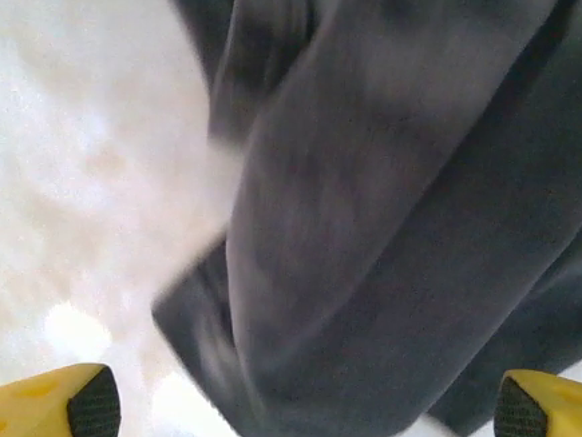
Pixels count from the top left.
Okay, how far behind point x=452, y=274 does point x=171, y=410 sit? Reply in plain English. Estimated 39 millimetres.
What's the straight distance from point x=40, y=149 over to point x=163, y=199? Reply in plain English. Somewhere around 44 millimetres.
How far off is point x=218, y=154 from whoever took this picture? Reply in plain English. About 178 millimetres from the camera.
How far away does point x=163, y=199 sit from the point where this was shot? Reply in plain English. Somewhere near 179 millimetres.
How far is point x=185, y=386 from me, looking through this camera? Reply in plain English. It's roughly 186 millimetres from the lens.
